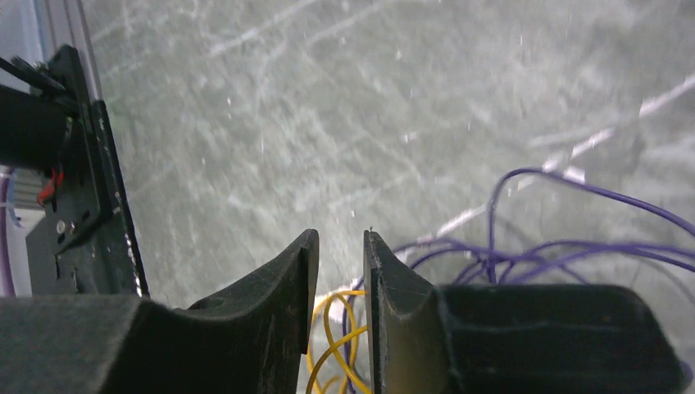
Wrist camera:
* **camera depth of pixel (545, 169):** 151 millimeters
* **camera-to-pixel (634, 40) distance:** 144 millimeters
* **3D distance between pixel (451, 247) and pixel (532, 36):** 104 millimeters
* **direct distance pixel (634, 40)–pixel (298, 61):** 169 millimeters
